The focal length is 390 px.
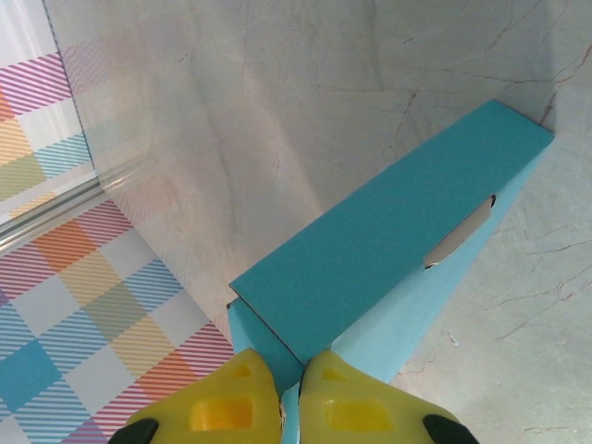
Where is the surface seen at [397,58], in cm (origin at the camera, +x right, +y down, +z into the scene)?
(4.5, -7.2, 17.4)

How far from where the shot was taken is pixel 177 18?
27.5 cm

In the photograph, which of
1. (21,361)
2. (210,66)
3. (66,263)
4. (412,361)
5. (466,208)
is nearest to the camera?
(466,208)

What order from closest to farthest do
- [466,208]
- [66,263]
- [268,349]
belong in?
[268,349] → [466,208] → [66,263]

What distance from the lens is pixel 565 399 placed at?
0.21 m

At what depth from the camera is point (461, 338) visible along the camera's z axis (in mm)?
245

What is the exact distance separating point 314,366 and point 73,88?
612 millimetres

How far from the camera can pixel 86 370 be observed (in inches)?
26.56

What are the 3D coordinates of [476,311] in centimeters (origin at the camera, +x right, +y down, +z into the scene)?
(10.3, 5.1, 22.3)

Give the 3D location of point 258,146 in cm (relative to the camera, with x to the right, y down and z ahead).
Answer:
(-2.8, -5.6, 29.1)

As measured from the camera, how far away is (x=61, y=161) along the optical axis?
708 millimetres

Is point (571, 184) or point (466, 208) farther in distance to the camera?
point (571, 184)

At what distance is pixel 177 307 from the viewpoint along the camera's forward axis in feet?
2.53

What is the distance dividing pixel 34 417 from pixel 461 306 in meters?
0.72

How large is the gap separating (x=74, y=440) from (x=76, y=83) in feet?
1.86

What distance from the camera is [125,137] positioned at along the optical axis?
1.655 feet

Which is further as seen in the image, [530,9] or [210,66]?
[210,66]

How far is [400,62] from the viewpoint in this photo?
174 millimetres

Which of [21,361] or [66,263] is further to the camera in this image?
[66,263]

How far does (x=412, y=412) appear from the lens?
0.06 metres

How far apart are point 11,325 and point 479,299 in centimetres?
77.8

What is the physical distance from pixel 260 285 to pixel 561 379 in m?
0.20

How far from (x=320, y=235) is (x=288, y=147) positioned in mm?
167
